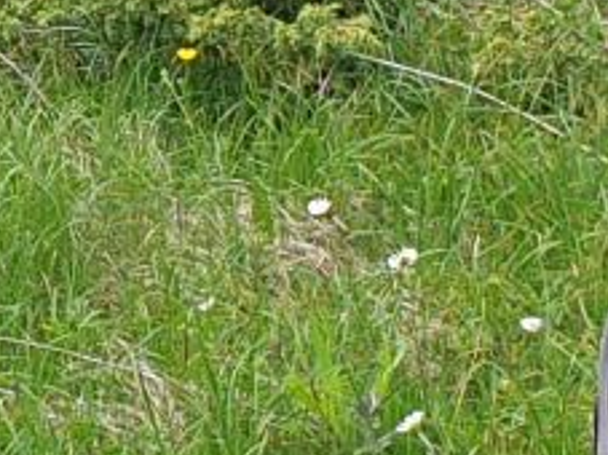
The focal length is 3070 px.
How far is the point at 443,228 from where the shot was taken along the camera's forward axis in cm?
502

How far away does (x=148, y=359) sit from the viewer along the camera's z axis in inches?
174

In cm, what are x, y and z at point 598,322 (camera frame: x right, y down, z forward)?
(40, 13, 453)

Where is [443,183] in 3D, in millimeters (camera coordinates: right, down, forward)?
(215, -73, 5159)

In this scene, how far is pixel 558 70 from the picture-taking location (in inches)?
218

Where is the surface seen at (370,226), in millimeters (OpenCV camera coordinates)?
(99, -3, 5098)

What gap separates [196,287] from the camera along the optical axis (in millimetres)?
4784

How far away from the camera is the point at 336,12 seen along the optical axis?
19.4 feet

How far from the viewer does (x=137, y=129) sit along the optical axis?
5.57 meters

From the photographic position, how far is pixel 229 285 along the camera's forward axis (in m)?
4.77

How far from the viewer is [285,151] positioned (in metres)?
5.44

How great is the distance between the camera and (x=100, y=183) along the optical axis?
525cm
